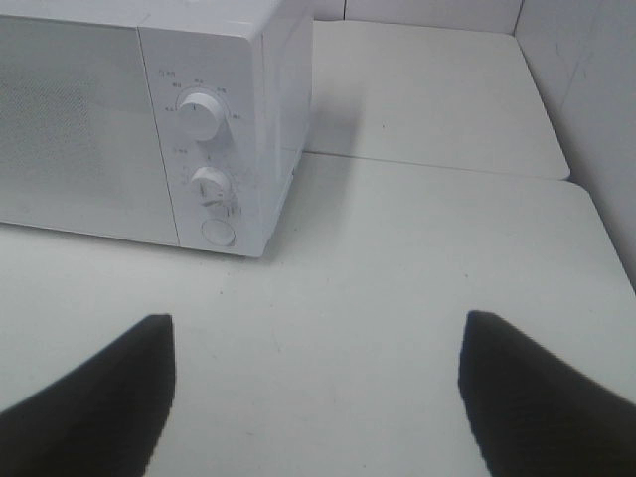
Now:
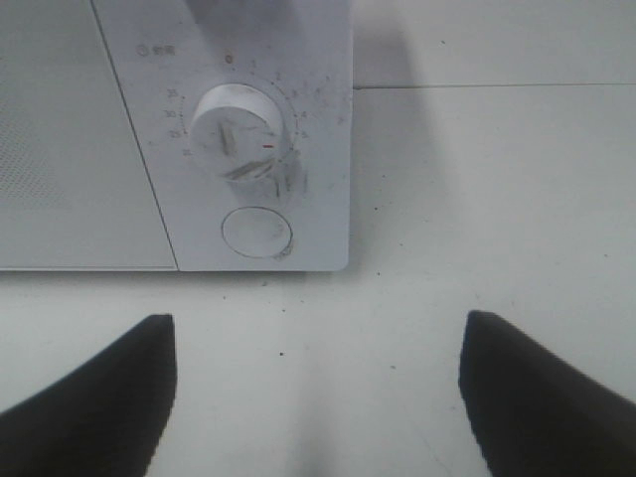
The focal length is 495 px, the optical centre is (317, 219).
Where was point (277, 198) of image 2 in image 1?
[228, 217]
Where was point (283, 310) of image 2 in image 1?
[228, 273]
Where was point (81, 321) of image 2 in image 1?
[128, 264]
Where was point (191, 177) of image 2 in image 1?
[189, 202]
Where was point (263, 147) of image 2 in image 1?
[218, 195]
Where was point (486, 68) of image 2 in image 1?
[402, 148]
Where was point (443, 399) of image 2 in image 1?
[290, 321]
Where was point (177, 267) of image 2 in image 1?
[179, 245]
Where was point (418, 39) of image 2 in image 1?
[368, 120]
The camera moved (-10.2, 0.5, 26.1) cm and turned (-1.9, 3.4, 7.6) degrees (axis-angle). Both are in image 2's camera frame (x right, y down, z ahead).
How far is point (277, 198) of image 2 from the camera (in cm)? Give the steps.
Same point in image 1: (228, 217)
Lens distortion: small
Corrected for the turn = (228, 217) rotated by (1.9, -3.4, -7.6) degrees = (197, 214)
Disparity in x = 197 - 277 = -80 px
Pixels from centre = 197 - 317 = -120 px
Depth = (focal length * move right - pixels from centre * move ahead) / disparity = (495 * (-10.2) - (-120) * 26.1) / (-80) = (-5049 - (-3132)) / (-80) = -1917 / (-80) = 24.0 cm
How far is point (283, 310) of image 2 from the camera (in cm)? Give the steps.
Same point in image 1: (228, 273)
Lens distortion: small
Corrected for the turn = (228, 273) rotated by (1.9, -3.4, -7.6) degrees = (205, 270)
Disparity in x = 205 - 283 = -78 px
Pixels from centre = 205 - 317 = -112 px
Depth = (focal length * move right - pixels from centre * move ahead) / disparity = (495 * (-10.2) - (-112) * 26.1) / (-78) = (-5049 - (-2923.2)) / (-78) = -2125.8 / (-78) = 27.3 cm
